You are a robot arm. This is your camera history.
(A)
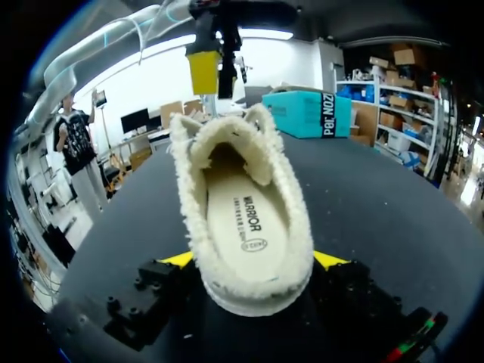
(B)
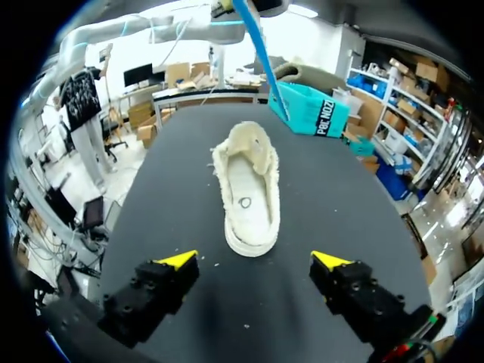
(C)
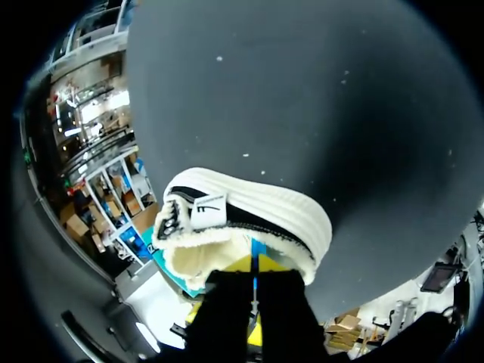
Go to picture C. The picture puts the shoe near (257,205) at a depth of 12.4 centimetres.
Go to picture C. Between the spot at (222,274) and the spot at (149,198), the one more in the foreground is the spot at (222,274).
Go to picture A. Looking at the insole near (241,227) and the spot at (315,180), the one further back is the spot at (315,180).
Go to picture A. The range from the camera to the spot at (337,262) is 7.4 centimetres.
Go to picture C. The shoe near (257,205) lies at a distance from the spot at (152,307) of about 412.2 centimetres.
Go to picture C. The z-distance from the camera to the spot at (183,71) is 13.4 centimetres.
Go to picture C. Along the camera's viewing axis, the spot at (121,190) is 208.5 centimetres out.
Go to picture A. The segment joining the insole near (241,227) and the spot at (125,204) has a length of 22.4 centimetres.
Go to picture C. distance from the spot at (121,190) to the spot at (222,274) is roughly 304.7 centimetres
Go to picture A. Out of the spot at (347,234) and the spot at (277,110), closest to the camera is the spot at (347,234).
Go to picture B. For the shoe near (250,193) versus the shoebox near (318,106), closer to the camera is the shoe.
